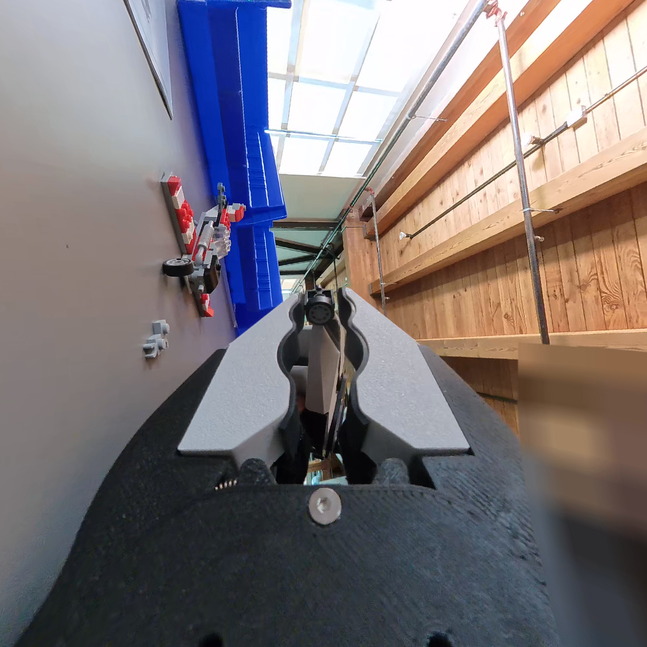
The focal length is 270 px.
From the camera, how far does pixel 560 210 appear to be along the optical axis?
2.152 metres

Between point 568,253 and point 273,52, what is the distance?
3.275 m

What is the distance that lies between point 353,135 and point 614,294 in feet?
11.193

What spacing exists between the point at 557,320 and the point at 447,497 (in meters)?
3.177

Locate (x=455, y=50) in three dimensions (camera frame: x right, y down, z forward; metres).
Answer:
(1.175, -2.441, 2.423)

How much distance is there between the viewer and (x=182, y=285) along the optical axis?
7.24 inches

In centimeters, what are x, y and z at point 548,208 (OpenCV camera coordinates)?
(179.4, -91.9, 216.8)

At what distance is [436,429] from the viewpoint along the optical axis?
0.068 meters

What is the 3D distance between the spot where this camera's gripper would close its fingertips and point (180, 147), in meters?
0.177

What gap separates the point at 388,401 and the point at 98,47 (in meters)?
0.157

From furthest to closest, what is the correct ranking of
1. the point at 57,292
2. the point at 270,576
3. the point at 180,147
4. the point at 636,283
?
the point at 636,283, the point at 180,147, the point at 57,292, the point at 270,576

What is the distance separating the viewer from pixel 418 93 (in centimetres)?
312.1

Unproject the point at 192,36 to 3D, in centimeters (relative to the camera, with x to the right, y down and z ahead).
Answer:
(-12.5, -27.4, 26.0)

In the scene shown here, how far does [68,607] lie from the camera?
4.2cm

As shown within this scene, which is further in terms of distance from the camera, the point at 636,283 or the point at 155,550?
the point at 636,283

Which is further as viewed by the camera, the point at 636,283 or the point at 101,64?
the point at 636,283

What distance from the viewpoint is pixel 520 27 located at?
2.352m

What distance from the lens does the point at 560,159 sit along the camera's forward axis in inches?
91.69

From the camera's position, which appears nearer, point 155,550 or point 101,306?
point 155,550

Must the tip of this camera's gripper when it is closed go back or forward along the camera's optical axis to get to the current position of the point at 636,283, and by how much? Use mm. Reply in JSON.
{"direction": "forward", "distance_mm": 1776}

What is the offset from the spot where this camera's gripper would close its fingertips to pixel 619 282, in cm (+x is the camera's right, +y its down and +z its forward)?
(219.5, -28.7, 186.1)

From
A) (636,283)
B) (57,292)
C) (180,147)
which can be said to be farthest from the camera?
(636,283)

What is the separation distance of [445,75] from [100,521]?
4143 mm

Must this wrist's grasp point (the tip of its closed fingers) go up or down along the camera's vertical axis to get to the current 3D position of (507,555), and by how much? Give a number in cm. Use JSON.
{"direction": "down", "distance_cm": 5.4}

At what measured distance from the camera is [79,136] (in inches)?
3.19

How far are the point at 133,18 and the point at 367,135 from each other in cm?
444.4

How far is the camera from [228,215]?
241 millimetres
